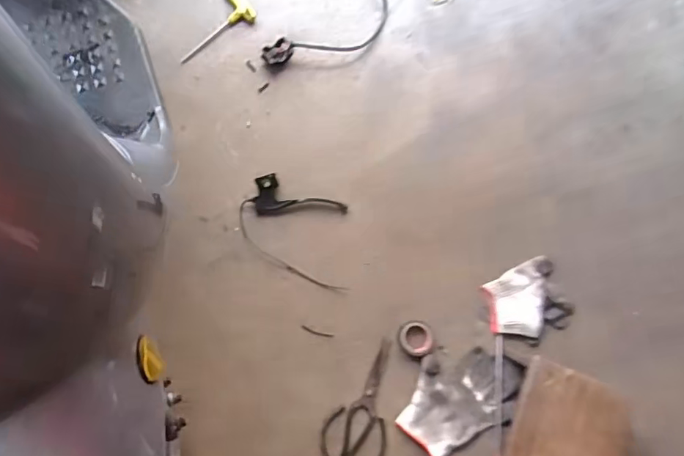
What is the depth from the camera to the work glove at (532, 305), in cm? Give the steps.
Edges: (491, 332), (563, 297)
Actual size across the line of sight ~ 14.1 cm
Size in the image = sqrt((563 - 491)**2 + (332 - 297)**2) = 80 px
Focal length ~ 500 px
Distance from the camera = focal length * actual size / size in the image = 500 * 14.1 / 80 = 88.1 cm
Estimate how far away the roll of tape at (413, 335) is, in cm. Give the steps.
Edges: (416, 320), (416, 358)
Actual size across the line of sight ~ 6.5 cm
Size in the image = 358 - 320 = 38 px
Distance from the camera = focal length * actual size / size in the image = 500 * 6.5 / 38 = 85.5 cm
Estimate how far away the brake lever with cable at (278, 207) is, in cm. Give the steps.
Edges: (256, 178), (345, 290)
Actual size across the line of sight ~ 25.8 cm
Size in the image = sqrt((345 - 256)**2 + (290 - 178)**2) = 143 px
Distance from the camera = focal length * actual size / size in the image = 500 * 25.8 / 143 = 90.2 cm
